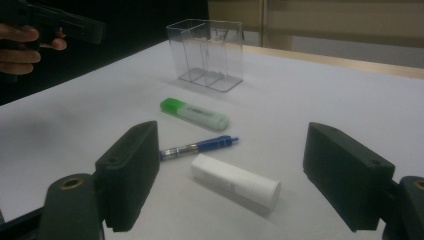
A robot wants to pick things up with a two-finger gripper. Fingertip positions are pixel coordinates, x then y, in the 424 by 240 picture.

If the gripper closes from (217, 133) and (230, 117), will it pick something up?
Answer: No

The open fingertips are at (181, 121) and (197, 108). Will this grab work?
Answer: Yes

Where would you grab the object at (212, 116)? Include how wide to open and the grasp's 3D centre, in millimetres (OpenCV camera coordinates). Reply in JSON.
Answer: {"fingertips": [[179, 124], [199, 105]], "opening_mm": 54, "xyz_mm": [-33, -8, 328]}

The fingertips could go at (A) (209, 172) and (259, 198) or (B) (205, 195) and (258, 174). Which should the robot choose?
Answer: B

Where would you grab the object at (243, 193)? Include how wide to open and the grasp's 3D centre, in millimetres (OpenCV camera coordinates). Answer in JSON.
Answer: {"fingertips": [[215, 204], [251, 167]], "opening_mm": 57, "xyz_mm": [23, 64, 216]}

